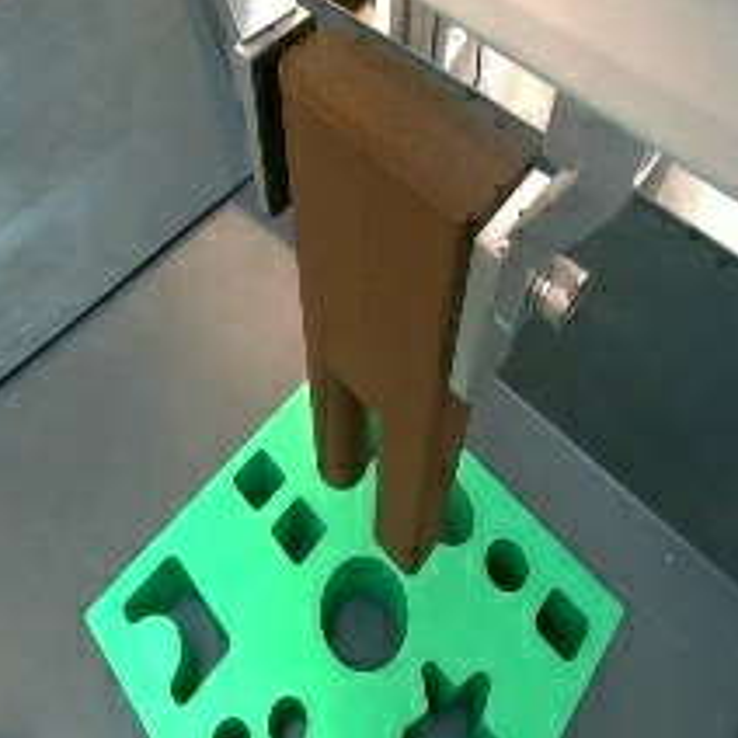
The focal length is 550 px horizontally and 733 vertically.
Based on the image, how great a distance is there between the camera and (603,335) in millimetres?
388

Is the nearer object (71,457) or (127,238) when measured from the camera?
(71,457)

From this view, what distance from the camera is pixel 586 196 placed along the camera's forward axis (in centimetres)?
9.9

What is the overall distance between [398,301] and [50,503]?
37.2 cm

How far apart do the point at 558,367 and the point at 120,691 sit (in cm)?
35.4

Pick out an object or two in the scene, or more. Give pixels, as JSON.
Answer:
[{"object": "green board", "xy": [172, 614]}]

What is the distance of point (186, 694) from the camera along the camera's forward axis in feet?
1.06

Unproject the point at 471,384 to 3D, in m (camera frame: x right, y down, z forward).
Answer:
(0.024, 0.003, 0.129)

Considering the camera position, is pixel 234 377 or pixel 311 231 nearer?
pixel 311 231

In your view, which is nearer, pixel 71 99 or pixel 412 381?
pixel 412 381

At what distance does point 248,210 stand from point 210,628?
0.32 metres

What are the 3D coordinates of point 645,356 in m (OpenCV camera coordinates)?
(0.187, -0.006, 0.374)

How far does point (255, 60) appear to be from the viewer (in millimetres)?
129

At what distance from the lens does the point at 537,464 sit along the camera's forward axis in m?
0.43

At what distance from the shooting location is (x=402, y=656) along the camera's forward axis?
31.4 centimetres

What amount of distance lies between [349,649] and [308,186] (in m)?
0.28

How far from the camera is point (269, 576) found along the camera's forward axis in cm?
33.3

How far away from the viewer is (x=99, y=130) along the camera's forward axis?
479 millimetres
